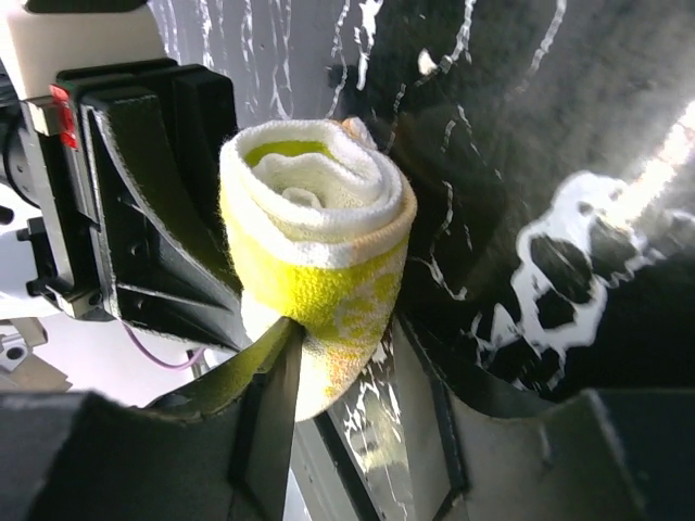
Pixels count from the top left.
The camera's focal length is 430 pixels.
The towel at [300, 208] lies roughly 2 inches from the fingertips.
